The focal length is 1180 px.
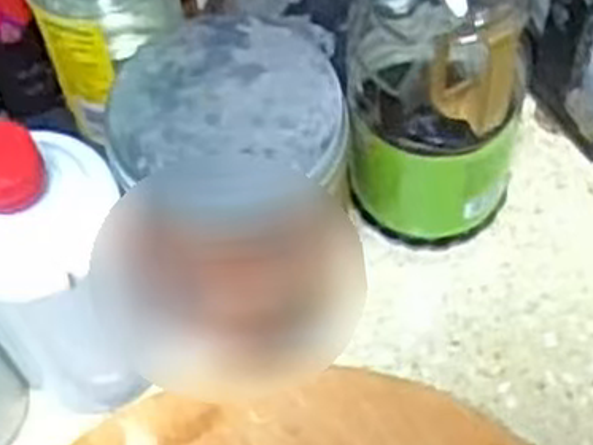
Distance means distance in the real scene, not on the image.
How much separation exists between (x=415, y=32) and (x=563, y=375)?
20.6cm

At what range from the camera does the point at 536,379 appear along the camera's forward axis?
58.9cm

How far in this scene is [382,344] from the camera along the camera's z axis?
0.600 m

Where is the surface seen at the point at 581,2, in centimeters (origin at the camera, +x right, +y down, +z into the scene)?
(13.9, -10.7, 57.3)

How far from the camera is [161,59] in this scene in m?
0.489

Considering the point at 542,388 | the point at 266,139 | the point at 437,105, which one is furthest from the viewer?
the point at 542,388

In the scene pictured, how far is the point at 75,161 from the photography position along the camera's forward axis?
0.484m

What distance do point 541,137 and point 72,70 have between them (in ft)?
0.859

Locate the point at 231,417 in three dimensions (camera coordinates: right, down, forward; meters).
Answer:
(-0.031, 0.094, 0.570)

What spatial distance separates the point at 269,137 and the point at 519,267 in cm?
19.9

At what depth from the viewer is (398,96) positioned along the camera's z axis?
1.686 ft

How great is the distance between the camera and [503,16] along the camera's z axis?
0.479 meters

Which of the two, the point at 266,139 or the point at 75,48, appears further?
the point at 75,48

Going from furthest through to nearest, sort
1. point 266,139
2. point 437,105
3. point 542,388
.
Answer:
point 542,388 > point 437,105 > point 266,139

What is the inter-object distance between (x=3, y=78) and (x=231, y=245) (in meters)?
0.167

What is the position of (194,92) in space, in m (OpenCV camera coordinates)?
(-0.041, -0.052, 0.481)

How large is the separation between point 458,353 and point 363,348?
49mm

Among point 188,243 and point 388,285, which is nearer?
point 188,243

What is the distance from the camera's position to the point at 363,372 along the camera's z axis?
1.903ft

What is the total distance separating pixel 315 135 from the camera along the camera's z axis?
0.476 meters

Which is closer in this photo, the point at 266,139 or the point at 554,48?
the point at 266,139

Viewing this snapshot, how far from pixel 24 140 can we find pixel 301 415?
20.1 cm

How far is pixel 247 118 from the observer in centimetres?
47.8
